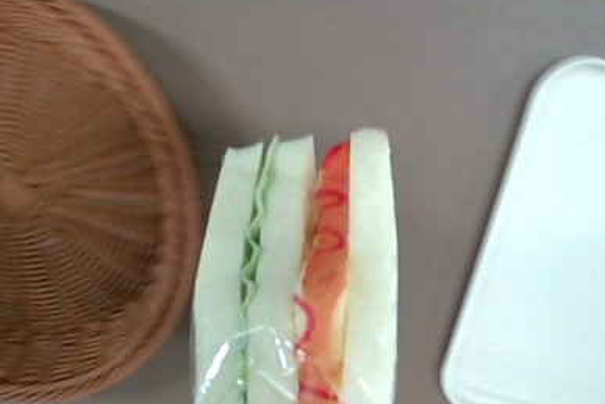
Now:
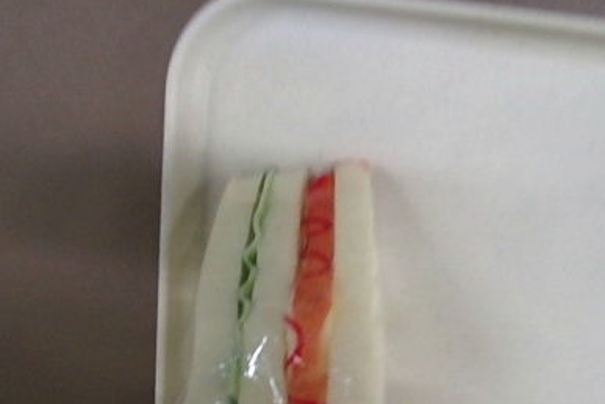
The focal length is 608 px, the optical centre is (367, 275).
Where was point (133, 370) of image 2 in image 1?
[462, 237]
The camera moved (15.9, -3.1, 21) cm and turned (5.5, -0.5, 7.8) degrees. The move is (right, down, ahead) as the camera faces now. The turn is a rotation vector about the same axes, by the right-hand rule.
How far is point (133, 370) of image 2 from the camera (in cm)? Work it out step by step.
Match in image 1: (462, 237)
Lens distortion: small
Without the rotation = (462, 237) rotated by (-5.5, 0.5, -7.8) degrees = (465, 282)
Parallax in x = 465 − 133 = 332 px
Pixels from centre = 465 − 367 = 98 px
Depth = (focal length × move right − pixels from centre × move ahead) ÷ parallax = (608 × 15.9 − 98 × 21) ÷ 332 = (9667.2 − 2058) ÷ 332 = 7609.2 ÷ 332 = 22.9 cm
